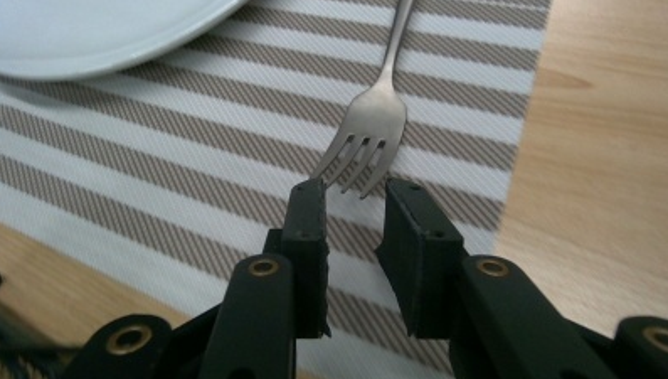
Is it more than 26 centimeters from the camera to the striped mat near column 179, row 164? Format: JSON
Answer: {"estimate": false}
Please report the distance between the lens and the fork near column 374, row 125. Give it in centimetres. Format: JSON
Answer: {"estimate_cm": 13.9}
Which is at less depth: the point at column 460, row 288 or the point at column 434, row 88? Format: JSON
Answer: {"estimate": "point at column 460, row 288"}
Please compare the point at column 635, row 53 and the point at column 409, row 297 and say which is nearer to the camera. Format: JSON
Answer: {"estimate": "point at column 409, row 297"}
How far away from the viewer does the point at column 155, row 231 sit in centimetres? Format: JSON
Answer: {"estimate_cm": 13.5}
